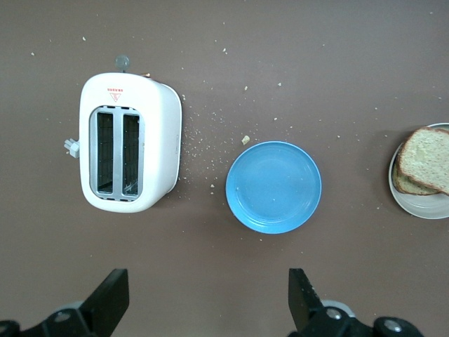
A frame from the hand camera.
Measured along the approach axis, the fingertips are short of the blue plate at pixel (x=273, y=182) by 0.421 m.
To line the gripper up with the blue plate, it needs to move 0.110 m right.
